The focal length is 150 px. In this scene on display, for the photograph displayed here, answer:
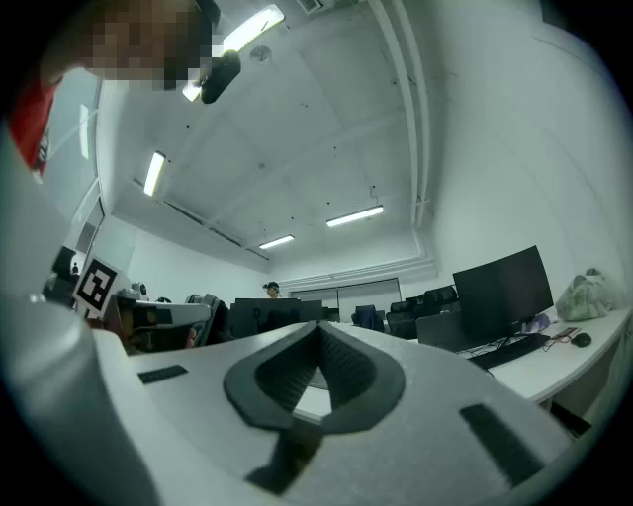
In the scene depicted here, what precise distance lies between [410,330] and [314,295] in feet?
10.11

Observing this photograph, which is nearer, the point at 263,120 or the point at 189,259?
the point at 263,120

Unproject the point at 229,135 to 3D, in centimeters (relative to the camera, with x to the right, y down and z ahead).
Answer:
(-134.1, -175.4, 175.9)

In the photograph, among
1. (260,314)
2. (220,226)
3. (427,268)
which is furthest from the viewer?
(220,226)

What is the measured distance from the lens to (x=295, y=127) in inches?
70.23

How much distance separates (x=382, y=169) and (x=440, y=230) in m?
1.61

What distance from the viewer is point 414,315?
2081 mm

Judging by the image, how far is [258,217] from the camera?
3.76 metres

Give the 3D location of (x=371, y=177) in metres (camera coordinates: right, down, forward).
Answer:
(1.026, -1.395, 2.599)

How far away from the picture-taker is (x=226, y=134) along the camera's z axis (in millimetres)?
1732

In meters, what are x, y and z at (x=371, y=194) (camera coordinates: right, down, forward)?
(1.162, -1.216, 3.017)

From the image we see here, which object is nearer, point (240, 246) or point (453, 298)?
point (453, 298)

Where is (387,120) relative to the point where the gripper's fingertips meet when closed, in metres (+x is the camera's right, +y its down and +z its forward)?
(0.950, -1.822, 1.426)

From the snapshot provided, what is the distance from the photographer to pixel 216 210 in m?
3.33

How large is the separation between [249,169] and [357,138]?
6.285 feet

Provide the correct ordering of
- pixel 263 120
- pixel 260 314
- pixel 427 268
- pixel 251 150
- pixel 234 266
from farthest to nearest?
pixel 234 266, pixel 427 268, pixel 251 150, pixel 263 120, pixel 260 314

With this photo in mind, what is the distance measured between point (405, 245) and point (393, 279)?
91.2cm

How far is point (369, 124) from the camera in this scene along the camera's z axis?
1.62 m

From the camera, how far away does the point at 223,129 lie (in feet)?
5.40

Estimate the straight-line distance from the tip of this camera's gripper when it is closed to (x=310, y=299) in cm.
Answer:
478.3

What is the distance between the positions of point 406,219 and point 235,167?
413.1 centimetres

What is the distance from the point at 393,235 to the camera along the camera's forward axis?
3.69m

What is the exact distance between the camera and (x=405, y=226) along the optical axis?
3.58 meters

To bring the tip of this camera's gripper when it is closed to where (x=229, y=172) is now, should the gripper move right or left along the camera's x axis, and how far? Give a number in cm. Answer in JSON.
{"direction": "left", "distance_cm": 163.9}

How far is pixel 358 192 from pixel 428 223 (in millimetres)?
1843

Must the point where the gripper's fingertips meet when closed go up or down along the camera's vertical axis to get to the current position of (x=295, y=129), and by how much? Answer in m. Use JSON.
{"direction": "up", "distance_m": 1.806}

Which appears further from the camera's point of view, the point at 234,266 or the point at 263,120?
the point at 234,266
